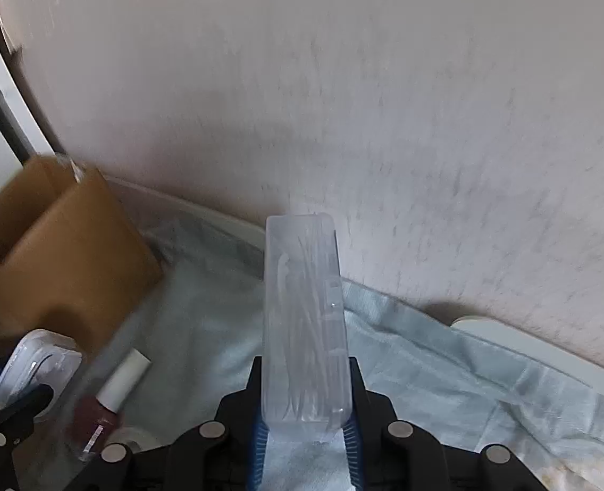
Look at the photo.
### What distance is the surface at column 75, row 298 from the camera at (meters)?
0.216 meters.

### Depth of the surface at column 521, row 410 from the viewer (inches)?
6.5 inches.

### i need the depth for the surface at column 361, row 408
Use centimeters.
8.1 centimeters.

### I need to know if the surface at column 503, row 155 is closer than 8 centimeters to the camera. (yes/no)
No.

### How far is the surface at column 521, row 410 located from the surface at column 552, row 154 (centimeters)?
16.5 centimeters.

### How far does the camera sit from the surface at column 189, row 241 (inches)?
11.5 inches.

